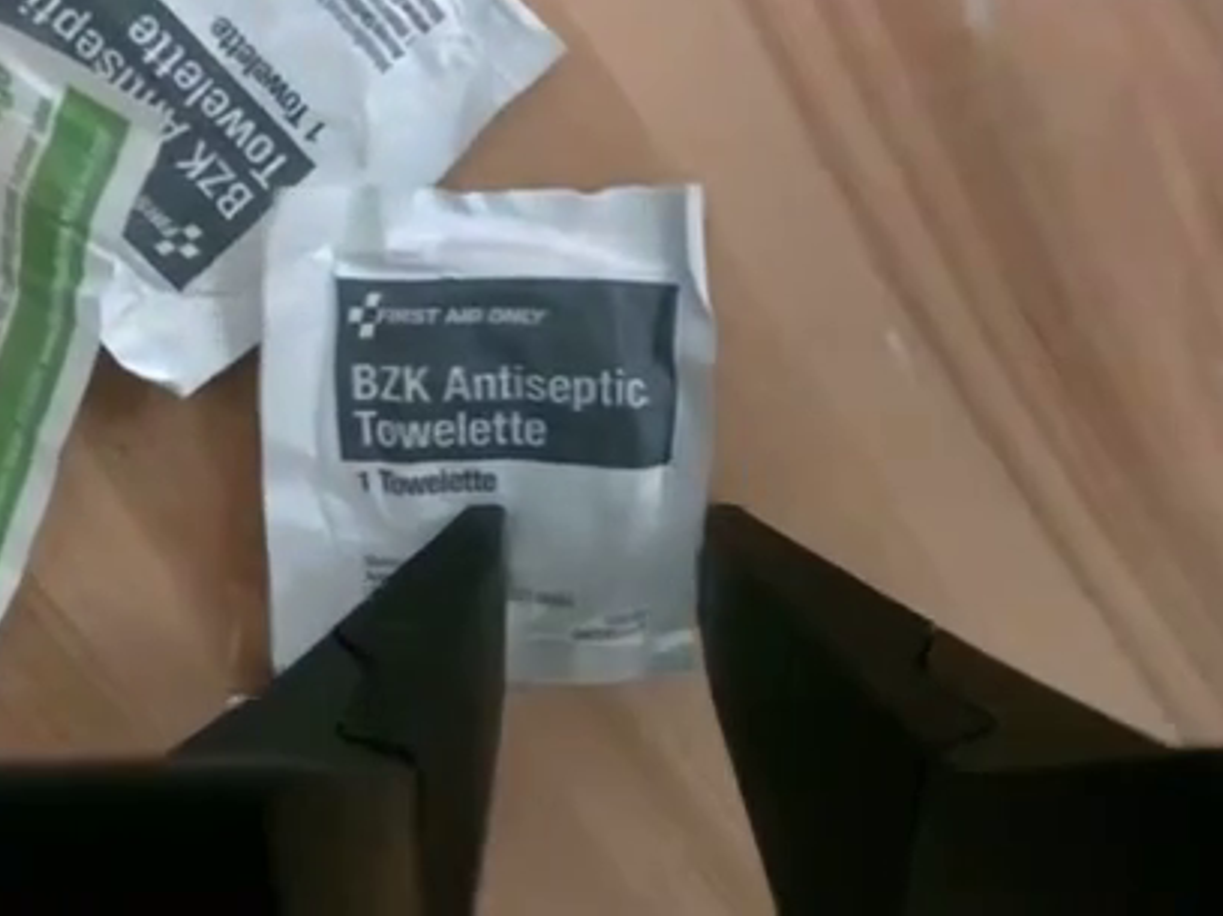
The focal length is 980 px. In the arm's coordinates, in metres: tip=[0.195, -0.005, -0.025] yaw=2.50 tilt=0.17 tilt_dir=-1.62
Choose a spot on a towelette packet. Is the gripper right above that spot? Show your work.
Towelette packet: pixel (497, 421)
Spot straight below the gripper: (618, 541)
Offset right in the picture ≈ -0.013 m
Offset up in the picture ≈ 0.014 m
Picture right, in the arm's axes = (cos(yaw), sin(yaw)) = (cos(2.50), sin(2.50)) = (-0.801, 0.598)
Picture up, in the arm's axes = (-sin(yaw), cos(yaw)) = (-0.598, -0.801)
Move = offset right × picture right + offset up × picture up = -0.013 × (-0.801, 0.598) + 0.014 × (-0.598, -0.801) = (0.002, -0.019) m
Goal = tip + move = (0.195, -0.005) + (0.002, -0.019) = (0.197, -0.024) m
Distance to move = √(0.002² + (-0.019)²) = 0.019 m
Lined up (within 0.02 m)? 0.019 < 0.02, so yes
